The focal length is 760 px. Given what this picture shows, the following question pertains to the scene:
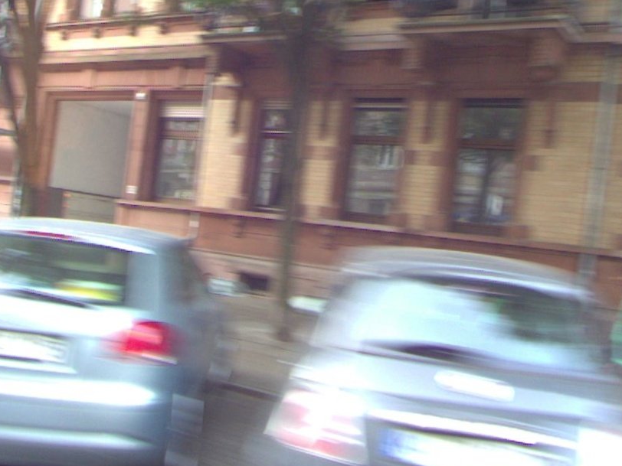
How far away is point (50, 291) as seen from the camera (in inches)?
156

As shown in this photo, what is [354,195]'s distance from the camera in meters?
14.5

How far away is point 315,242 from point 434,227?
2266 mm

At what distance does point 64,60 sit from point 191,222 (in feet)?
16.8

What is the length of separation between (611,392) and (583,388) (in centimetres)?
14

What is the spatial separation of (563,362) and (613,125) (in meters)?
8.36

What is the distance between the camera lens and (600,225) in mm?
10978

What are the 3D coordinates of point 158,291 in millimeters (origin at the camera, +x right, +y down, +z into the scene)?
(-819, 306, 4057)

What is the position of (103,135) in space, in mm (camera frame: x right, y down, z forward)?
(-5256, -2380, 19117)

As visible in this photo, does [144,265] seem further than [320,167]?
No

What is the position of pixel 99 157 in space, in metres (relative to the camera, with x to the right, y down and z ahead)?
(-5.32, -1.83, 19.11)

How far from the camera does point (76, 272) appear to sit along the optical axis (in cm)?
389

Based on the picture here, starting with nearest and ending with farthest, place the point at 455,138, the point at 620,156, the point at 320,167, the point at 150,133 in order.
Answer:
the point at 620,156
the point at 455,138
the point at 320,167
the point at 150,133

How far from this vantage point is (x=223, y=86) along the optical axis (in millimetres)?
14702

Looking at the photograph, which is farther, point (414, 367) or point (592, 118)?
point (592, 118)

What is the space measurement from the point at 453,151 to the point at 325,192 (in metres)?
2.39

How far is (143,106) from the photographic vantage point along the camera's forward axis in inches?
629

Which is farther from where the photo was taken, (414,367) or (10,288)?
(10,288)

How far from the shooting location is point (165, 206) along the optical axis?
15.3 metres

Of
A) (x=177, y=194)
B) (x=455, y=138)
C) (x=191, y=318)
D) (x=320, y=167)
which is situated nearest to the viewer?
(x=191, y=318)

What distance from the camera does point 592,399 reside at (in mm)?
2868

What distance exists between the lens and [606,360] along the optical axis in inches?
120

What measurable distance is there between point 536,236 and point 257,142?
5623mm
